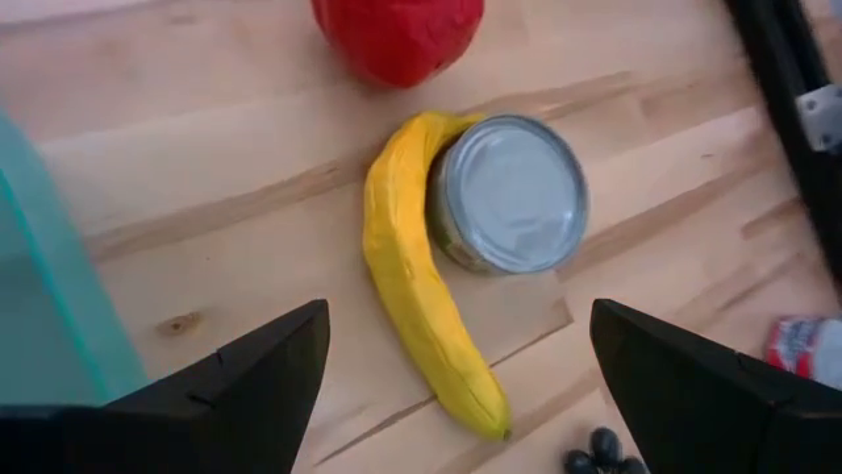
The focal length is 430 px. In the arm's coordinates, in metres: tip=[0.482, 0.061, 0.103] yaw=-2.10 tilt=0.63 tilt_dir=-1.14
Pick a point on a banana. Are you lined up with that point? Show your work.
Banana: at (413, 291)
Where the gripper would land if lowered straight down: (357, 311)
Error right in the image ≈ 0.018 m
Error up in the image ≈ 0.009 m
Image right, in the arm's axes = (cos(yaw), sin(yaw)) = (cos(-2.10), sin(-2.10)) = (-0.505, -0.863)
Image up, in the arm's axes = (-sin(yaw), cos(yaw)) = (0.863, -0.505)
Move = error right * image right + error up * image up = 0.018 * (-0.505, -0.863) + 0.009 * (0.863, -0.505) = (-0.001, -0.020) m
Target = tip + move = (0.482, 0.061) + (-0.001, -0.020) = (0.481, 0.041) m
Length of the move = sqrt((-0.001)^2 + (-0.020)^2) = 0.02002 m
Lined up (within 0.02 m)? 0.02002 >= 0.02, so no
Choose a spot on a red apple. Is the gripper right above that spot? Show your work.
Red apple: at (399, 38)
Where the gripper would land if lowered straight down: (357, 311)
Error right in the image ≈ 0.001 m
Error up in the image ≈ 0.114 m
Image right, in the arm's axes = (cos(yaw), sin(yaw)) = (cos(-2.10), sin(-2.10)) = (-0.505, -0.863)
Image up, in the arm's axes = (-sin(yaw), cos(yaw)) = (0.863, -0.505)
Move = error right * image right + error up * image up = 0.001 * (-0.505, -0.863) + 0.114 * (0.863, -0.505) = (0.098, -0.058) m
Target = tip + move = (0.482, 0.061) + (0.098, -0.058) = (0.580, 0.003) m
Length of the move = sqrt(0.098^2 + (-0.058)^2) = 0.114 m
Lined up (within 0.02 m)? 0.114 >= 0.02, so no
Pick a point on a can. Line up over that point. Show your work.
Can: at (507, 188)
Where the gripper would land if lowered straight down: (357, 311)
Error right in the image ≈ 0.072 m
Error up in the image ≈ 0.064 m
Image right, in the arm's axes = (cos(yaw), sin(yaw)) = (cos(-2.10), sin(-2.10)) = (-0.505, -0.863)
Image up, in the arm's axes = (-sin(yaw), cos(yaw)) = (0.863, -0.505)
Move = error right * image right + error up * image up = 0.072 * (-0.505, -0.863) + 0.064 * (0.863, -0.505) = (0.019, -0.094) m
Target = tip + move = (0.482, 0.061) + (0.019, -0.094) = (0.501, -0.033) m
Length of the move = sqrt(0.019^2 + (-0.094)^2) = 0.096 m
Already lined up (within 0.02 m)? 0.096 >= 0.02, so no
